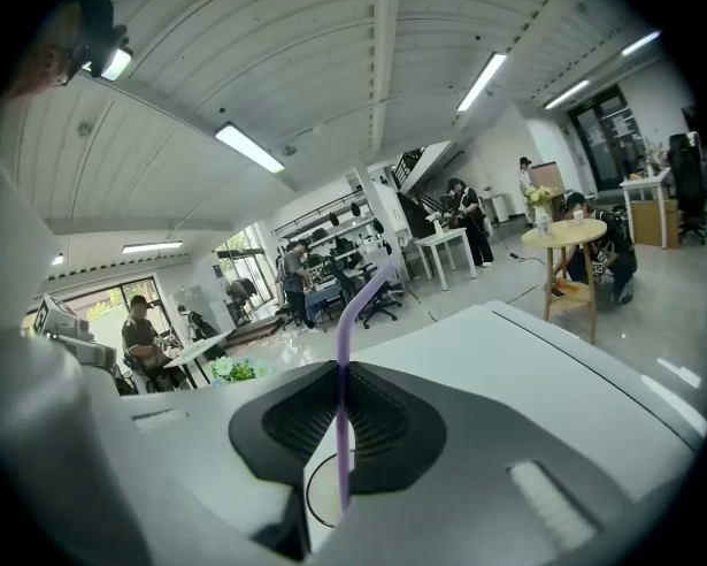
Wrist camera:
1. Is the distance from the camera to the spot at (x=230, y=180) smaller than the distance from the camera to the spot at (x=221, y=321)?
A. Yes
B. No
A
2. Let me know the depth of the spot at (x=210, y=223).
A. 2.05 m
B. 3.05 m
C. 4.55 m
B
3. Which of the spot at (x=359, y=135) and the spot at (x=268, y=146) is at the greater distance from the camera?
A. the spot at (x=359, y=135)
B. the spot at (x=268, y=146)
A
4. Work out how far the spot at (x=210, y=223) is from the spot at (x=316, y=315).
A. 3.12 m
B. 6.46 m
A
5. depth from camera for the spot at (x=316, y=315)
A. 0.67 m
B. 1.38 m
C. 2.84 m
C
